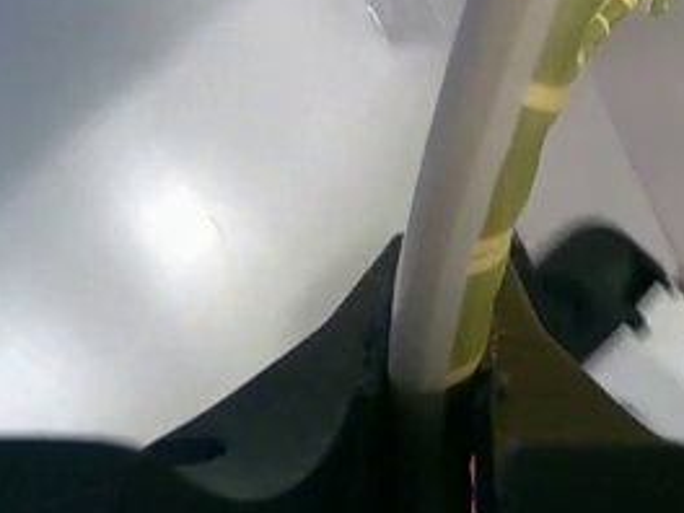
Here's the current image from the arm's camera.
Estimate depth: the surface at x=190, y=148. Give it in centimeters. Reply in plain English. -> The surface at x=190, y=148 appears at a camera distance of 55.2 centimeters.
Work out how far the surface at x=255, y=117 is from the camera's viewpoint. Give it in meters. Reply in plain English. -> The depth of the surface at x=255, y=117 is 0.586 meters.
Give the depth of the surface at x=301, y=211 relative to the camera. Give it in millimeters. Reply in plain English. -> Along the camera's viewing axis, the surface at x=301, y=211 is 610 millimeters out.
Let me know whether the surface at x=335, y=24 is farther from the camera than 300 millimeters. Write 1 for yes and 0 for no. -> 1
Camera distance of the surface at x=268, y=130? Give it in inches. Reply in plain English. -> The depth of the surface at x=268, y=130 is 23.4 inches.
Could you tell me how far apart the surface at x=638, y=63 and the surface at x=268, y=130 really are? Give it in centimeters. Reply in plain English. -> Measured point to point, the surface at x=638, y=63 and the surface at x=268, y=130 are 37.8 centimeters apart.
